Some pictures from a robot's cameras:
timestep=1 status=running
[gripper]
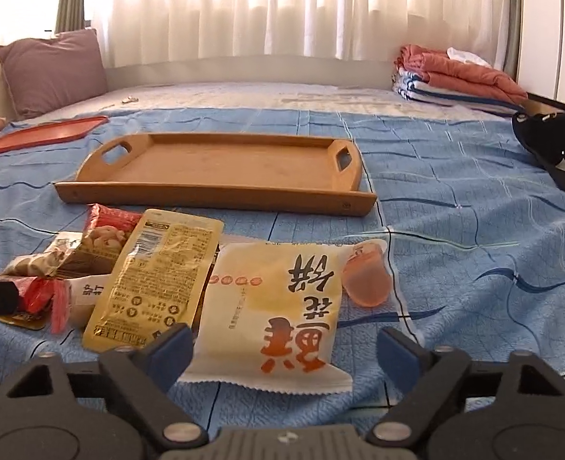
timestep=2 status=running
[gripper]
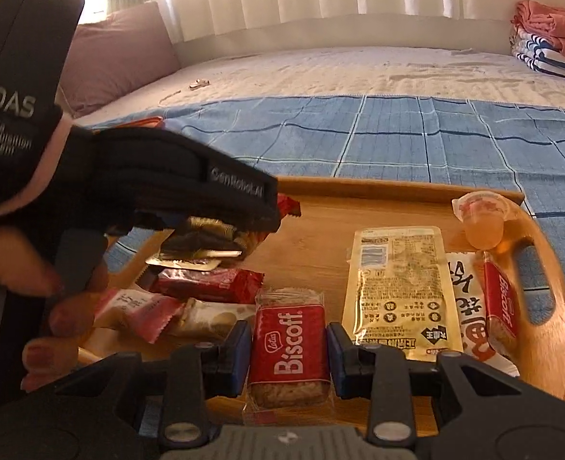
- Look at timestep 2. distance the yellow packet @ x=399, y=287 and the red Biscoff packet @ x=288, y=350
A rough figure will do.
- 103 mm
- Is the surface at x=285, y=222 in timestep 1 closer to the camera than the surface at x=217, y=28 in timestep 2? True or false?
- True
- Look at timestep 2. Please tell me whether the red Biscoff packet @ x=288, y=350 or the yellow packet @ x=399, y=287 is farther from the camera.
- The yellow packet
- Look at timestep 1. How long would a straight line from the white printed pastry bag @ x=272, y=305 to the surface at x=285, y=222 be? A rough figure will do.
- 162 mm
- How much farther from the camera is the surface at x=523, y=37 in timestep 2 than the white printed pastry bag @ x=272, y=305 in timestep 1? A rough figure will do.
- 788 mm
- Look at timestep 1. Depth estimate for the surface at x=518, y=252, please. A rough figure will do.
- 255 mm
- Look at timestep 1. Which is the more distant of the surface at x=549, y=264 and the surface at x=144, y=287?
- The surface at x=549, y=264
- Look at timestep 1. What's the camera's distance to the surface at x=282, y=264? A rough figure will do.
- 221 mm
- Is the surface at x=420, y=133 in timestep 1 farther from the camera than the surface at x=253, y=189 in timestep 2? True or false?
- True
